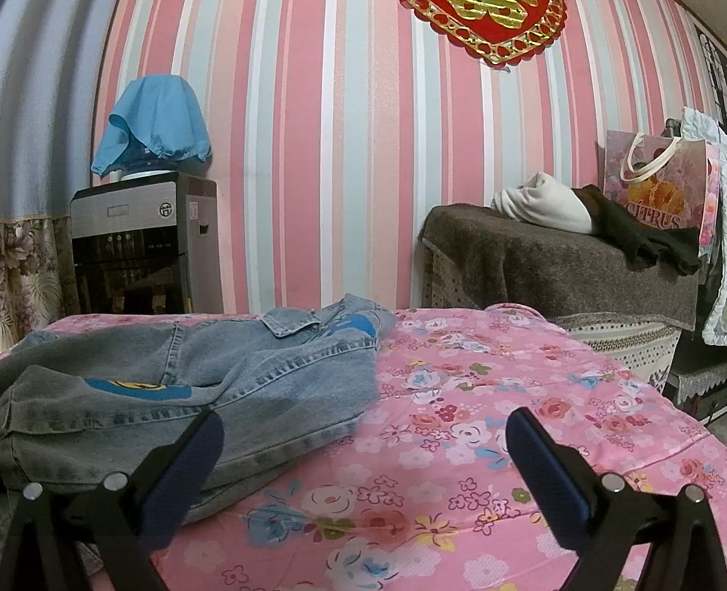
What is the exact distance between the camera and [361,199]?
1.025m

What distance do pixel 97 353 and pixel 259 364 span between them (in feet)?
0.593

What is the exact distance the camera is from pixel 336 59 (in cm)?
89.8

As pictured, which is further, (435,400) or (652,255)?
(652,255)

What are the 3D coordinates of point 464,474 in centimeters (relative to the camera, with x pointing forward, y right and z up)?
(21.6, 7.3, -12.9)

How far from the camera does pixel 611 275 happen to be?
612mm

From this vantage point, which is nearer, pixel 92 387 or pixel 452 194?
pixel 92 387

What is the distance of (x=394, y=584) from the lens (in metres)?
0.134

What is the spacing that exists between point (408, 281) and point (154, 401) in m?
0.942

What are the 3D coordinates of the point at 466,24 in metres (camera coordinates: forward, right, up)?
(0.881, 0.358, 0.950)

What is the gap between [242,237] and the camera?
3.364 ft

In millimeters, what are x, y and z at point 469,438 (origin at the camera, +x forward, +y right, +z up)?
(259, 89, -118)

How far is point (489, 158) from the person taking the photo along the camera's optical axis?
1018mm

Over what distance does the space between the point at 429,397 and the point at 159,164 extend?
88.5 cm

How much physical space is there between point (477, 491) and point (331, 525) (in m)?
0.100

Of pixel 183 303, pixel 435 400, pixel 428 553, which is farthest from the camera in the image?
pixel 183 303

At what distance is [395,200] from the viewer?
1034 mm

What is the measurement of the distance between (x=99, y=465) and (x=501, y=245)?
68.4cm

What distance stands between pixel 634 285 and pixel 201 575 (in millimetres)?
901

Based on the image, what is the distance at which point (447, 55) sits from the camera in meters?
0.917

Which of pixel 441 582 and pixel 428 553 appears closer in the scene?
pixel 441 582

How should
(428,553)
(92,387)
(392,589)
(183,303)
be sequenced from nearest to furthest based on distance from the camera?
(392,589)
(428,553)
(92,387)
(183,303)

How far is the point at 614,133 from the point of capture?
92.7 centimetres
